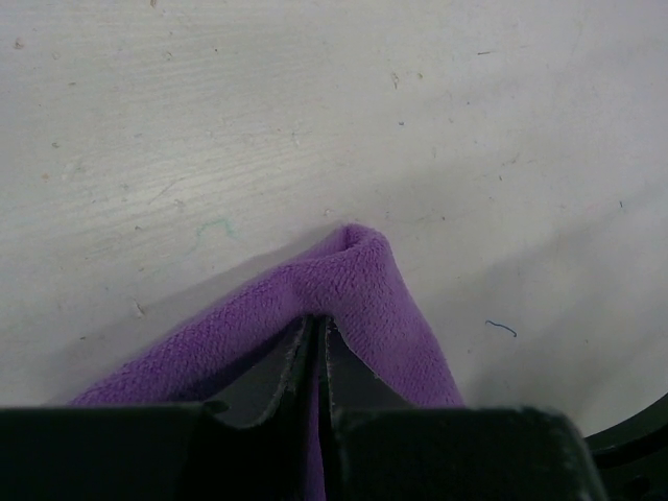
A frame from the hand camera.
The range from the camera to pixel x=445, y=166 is 19.7cm.
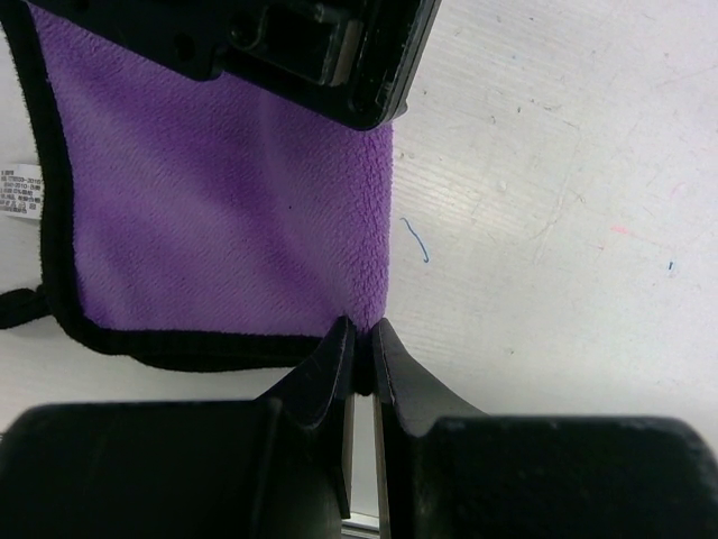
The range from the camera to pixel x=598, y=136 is 21.3cm.
